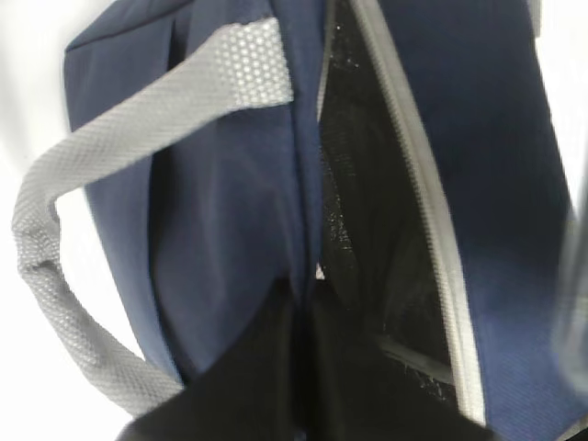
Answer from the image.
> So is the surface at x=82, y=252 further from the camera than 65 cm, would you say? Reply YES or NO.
NO
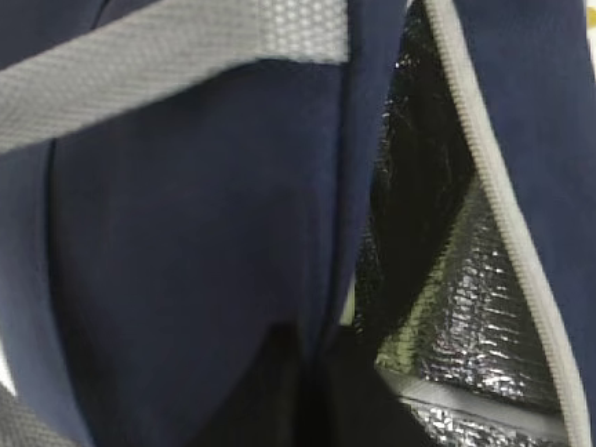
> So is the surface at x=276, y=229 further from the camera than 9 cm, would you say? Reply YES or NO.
YES
